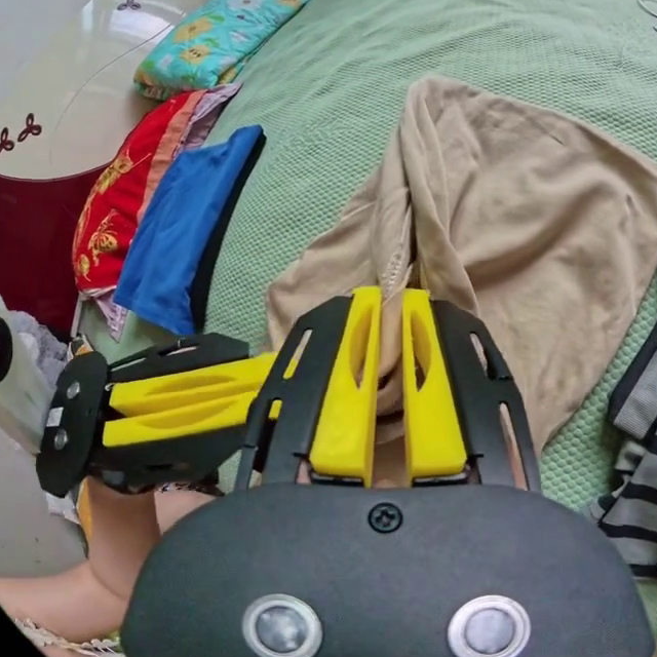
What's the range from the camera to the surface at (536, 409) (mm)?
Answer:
approximately 132 millimetres
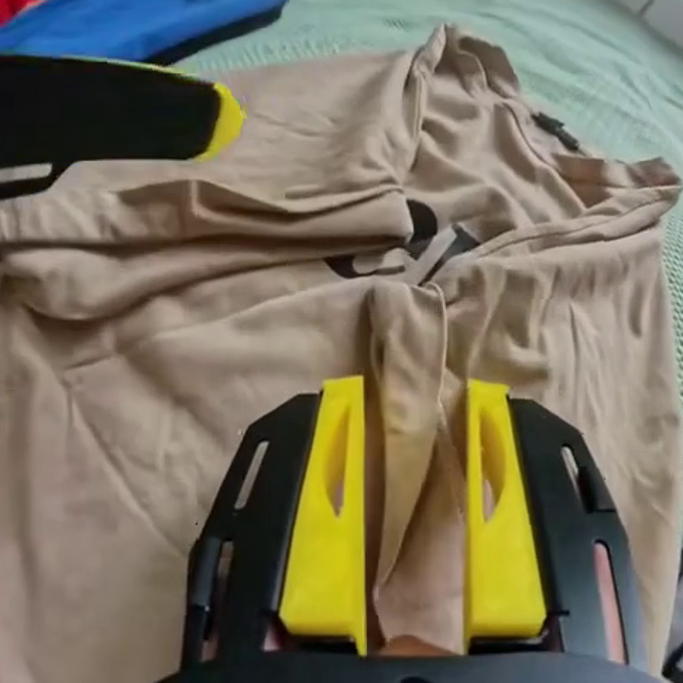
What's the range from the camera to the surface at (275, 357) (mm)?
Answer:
approximately 151 millimetres
